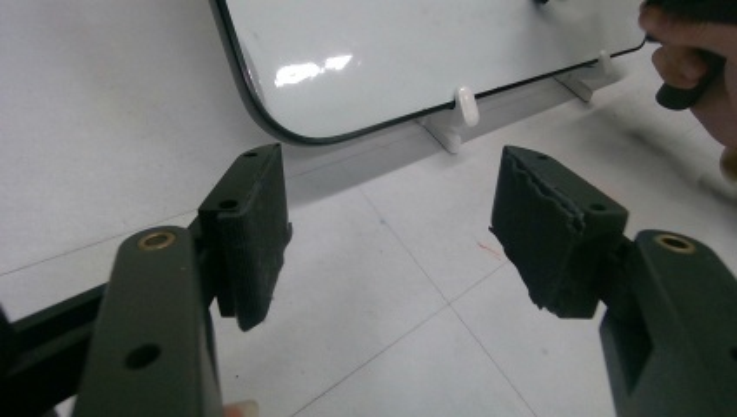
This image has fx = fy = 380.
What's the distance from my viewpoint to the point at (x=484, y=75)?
8.8 inches
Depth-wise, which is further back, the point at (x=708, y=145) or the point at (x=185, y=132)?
the point at (x=708, y=145)
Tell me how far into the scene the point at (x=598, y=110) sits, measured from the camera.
12.5 inches
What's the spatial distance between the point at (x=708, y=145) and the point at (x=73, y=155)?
18.3 inches
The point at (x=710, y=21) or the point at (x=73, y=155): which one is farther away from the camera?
the point at (x=710, y=21)
